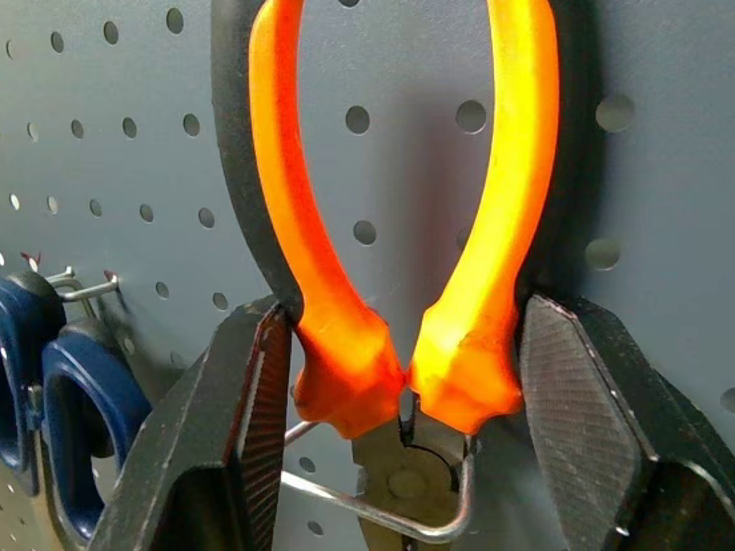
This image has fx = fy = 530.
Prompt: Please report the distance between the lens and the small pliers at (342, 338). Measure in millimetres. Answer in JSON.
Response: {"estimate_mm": 87}

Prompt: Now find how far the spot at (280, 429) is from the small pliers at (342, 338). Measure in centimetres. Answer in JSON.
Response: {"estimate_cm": 1.7}

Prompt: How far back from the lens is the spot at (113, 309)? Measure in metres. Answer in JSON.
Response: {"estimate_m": 0.170}

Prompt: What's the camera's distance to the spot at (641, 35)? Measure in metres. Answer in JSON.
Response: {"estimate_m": 0.080}

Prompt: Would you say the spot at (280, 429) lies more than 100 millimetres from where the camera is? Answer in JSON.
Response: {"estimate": false}

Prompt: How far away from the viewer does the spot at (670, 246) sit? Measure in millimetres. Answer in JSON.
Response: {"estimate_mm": 89}

